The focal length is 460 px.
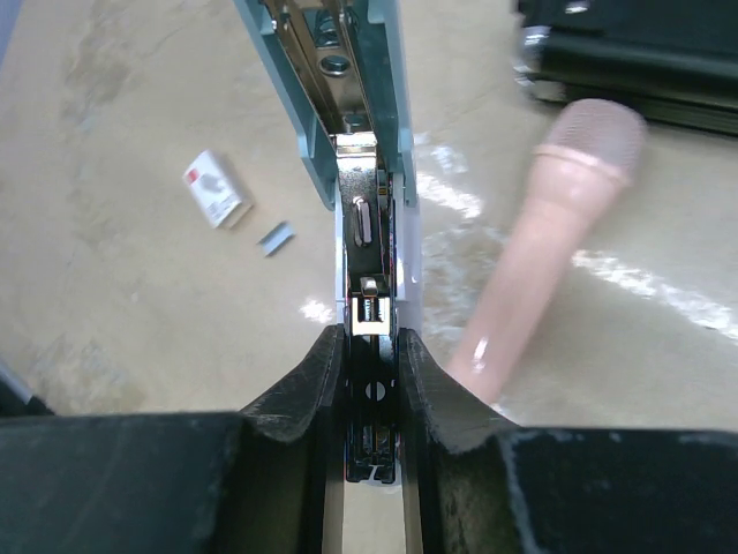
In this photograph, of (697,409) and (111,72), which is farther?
(111,72)

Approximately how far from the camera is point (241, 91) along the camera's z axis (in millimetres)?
347

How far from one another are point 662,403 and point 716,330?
46mm

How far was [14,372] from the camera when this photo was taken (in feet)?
1.452

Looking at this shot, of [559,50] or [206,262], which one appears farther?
[206,262]

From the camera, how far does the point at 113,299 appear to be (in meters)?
0.393

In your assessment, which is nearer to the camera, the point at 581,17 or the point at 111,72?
the point at 581,17

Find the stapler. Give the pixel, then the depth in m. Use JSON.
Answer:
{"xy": [367, 197], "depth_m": 0.124}

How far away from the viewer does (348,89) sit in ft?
0.334

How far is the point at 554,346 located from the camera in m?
0.259

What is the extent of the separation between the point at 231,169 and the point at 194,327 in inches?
5.01

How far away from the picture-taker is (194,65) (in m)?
0.366

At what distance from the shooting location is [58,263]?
16.60 inches

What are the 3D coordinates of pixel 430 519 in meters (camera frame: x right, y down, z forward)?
(0.007, 0.033, 0.062)

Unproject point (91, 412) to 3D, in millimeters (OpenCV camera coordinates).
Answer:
(-256, 115, 400)

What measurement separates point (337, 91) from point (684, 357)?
0.230 meters

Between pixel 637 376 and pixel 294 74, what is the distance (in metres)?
0.234

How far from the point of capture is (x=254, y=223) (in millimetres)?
339
